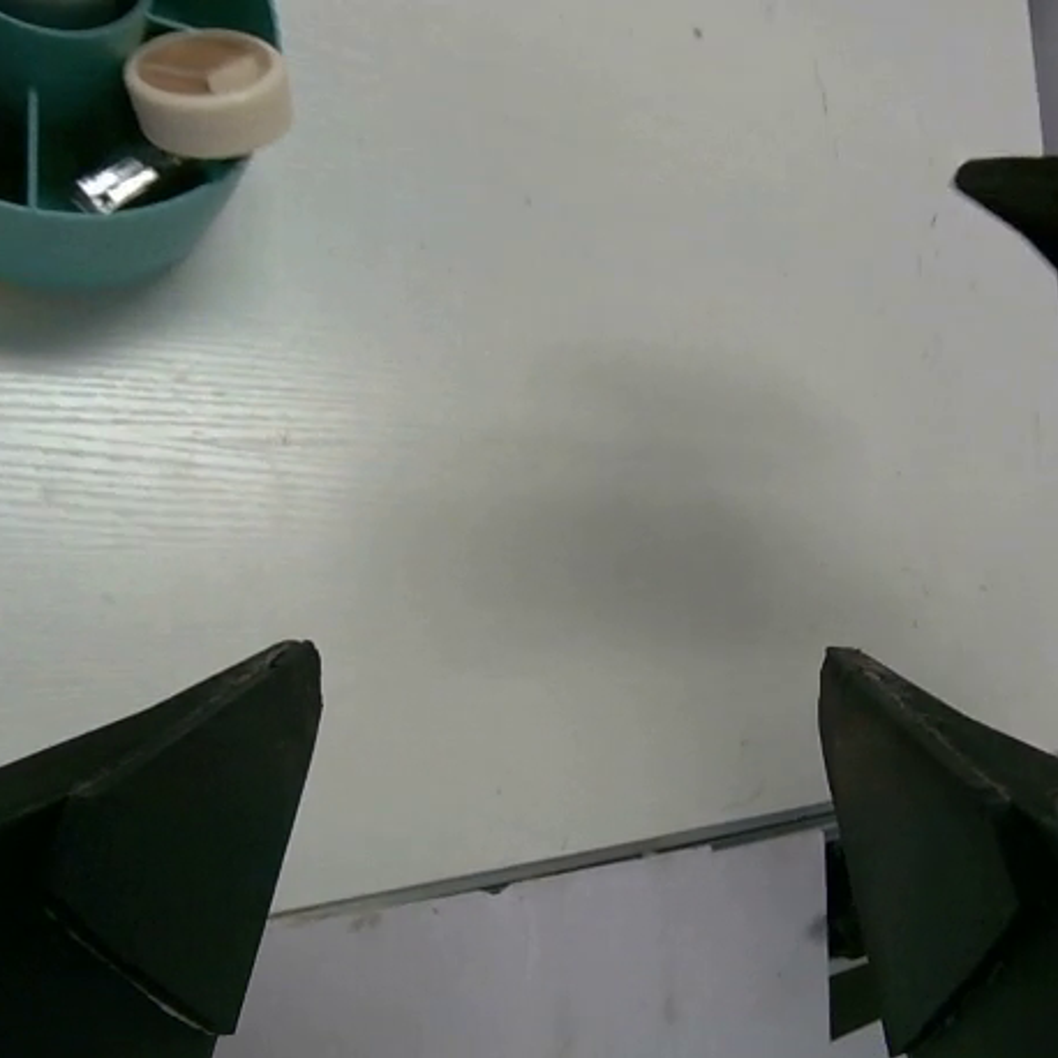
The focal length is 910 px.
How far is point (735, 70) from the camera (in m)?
0.57
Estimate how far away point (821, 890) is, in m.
0.54
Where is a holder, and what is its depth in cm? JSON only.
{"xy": [72, 220], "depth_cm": 27.9}
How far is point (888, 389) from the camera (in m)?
0.62
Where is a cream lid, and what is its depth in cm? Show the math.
Position in the image: (206, 88)
Opposite edges: (133, 102), (287, 87)
Span in pixels = sqrt((287 - 133)^2 + (102 - 87)^2) = 155 px
Real span ≈ 4.6 cm
Distance = focal length * real span / span in pixels = 910 * 4.6 / 155 = 27.0 cm
